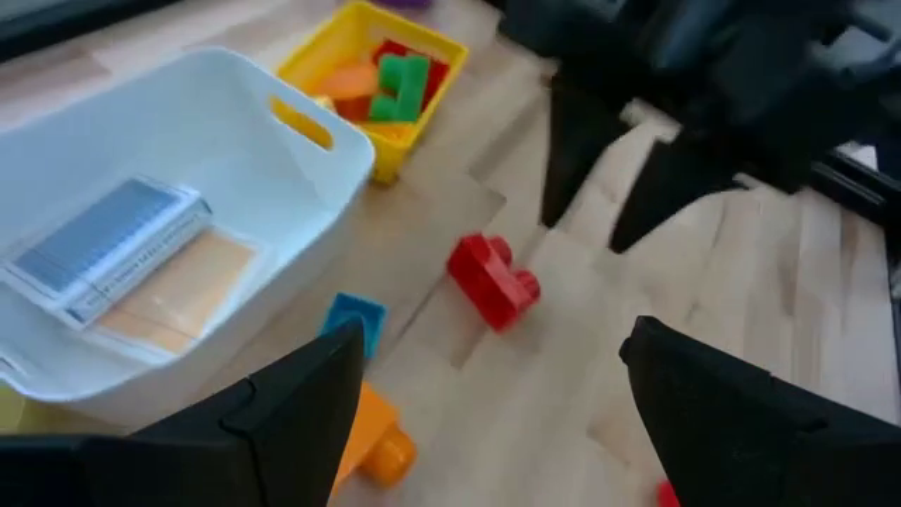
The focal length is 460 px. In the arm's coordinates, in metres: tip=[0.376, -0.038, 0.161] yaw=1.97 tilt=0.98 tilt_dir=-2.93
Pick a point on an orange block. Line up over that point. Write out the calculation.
Orange block: at (380, 449)
Spot straight below the gripper: (398, 459)
Error right in the image ~ -0.009 m
Error up in the image ~ 0.004 m
Image right, in the arm's axes = (cos(yaw), sin(yaw)) = (cos(1.97), sin(1.97)) = (-0.389, 0.921)
Image up, in the arm's axes = (-sin(yaw), cos(yaw)) = (-0.921, -0.389)
Move = error right * image right + error up * image up = -0.009 * (-0.389, 0.921) + 0.004 * (-0.921, -0.389) = (0.000, -0.010) m
Target = tip + move = (0.376, -0.038) + (0.000, -0.010) = (0.376, -0.048) m
Length of the move = sqrt(0.000**2 + (-0.010)**2) = 0.010 m
Lined up already (within 0.02 m)? 0.010 < 0.02, so yes
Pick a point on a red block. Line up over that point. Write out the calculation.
Red block: at (501, 289)
Spot straight below the gripper: (398, 459)
Error right in the image ~ 0.059 m
Error up in the image ~ 0.104 m
Image right, in the arm's axes = (cos(yaw), sin(yaw)) = (cos(1.97), sin(1.97)) = (-0.389, 0.921)
Image up, in the arm's axes = (-sin(yaw), cos(yaw)) = (-0.921, -0.389)
Move = error right * image right + error up * image up = 0.059 * (-0.389, 0.921) + 0.104 * (-0.921, -0.389) = (-0.119, 0.014) m
Target = tip + move = (0.376, -0.038) + (-0.119, 0.014) = (0.257, -0.024) m
Length of the move = sqrt((-0.119)**2 + 0.014**2) = 0.120 m
Lined up already (within 0.02 m)? 0.120 >= 0.02, so no
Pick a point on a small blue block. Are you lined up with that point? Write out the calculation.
Small blue block: at (348, 304)
Spot straight below the gripper: (398, 459)
Error right in the image ~ -0.035 m
Error up in the image ~ 0.086 m
Image right, in the arm's axes = (cos(yaw), sin(yaw)) = (cos(1.97), sin(1.97)) = (-0.389, 0.921)
Image up, in the arm's axes = (-sin(yaw), cos(yaw)) = (-0.921, -0.389)
Move = error right * image right + error up * image up = -0.035 * (-0.389, 0.921) + 0.086 * (-0.921, -0.389) = (-0.066, -0.066) m
Target = tip + move = (0.376, -0.038) + (-0.066, -0.066) = (0.310, -0.104) m
Length of the move = sqrt((-0.066)**2 + (-0.066)**2) = 0.093 m
Lined up (within 0.02 m)? 0.093 >= 0.02, so no
